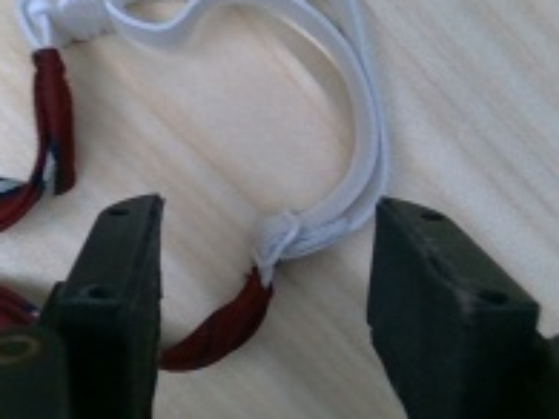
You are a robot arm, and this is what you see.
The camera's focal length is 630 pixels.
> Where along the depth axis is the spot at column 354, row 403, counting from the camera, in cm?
~13.5 centimetres
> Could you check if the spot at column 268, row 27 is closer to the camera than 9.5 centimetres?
no
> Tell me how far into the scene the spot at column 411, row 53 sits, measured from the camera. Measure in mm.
~135 millimetres
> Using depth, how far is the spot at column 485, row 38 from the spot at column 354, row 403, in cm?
~8.2 centimetres
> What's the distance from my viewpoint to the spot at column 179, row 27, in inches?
~4.9 inches
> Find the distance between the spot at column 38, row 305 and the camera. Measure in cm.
~12.8 centimetres
